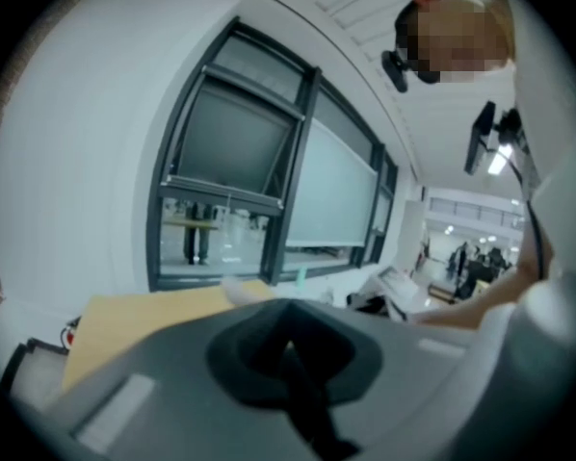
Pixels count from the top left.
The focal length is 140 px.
At what distance from the camera does point 228,173 appear? 1038 mm
At what distance from the camera does point 409,193 appear? 2401 mm
At what distance from the camera does point 205,268 appear? 1124 mm
At what distance from the camera does point 391,181 appear? 2395 mm
